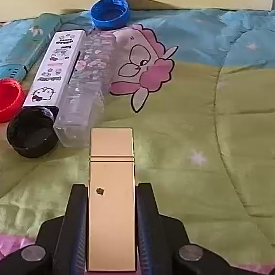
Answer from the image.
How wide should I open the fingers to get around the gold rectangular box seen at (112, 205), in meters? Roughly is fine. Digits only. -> 0.02
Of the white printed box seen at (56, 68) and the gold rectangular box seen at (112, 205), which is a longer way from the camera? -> white printed box
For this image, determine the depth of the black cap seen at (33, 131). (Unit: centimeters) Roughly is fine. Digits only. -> 18
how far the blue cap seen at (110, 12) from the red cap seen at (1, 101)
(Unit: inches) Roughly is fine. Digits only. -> 4
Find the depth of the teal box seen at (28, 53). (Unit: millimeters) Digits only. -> 226
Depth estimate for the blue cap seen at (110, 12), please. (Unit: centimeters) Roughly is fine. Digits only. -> 25
